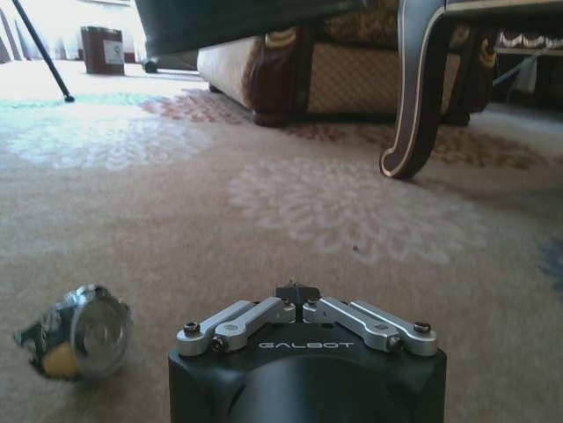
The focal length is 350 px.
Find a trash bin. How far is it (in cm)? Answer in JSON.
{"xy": [102, 43], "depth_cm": 200.2}
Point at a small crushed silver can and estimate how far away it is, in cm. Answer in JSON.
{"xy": [79, 339], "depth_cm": 22.2}
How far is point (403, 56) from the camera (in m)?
0.67
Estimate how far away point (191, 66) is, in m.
2.64
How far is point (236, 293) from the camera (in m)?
0.35
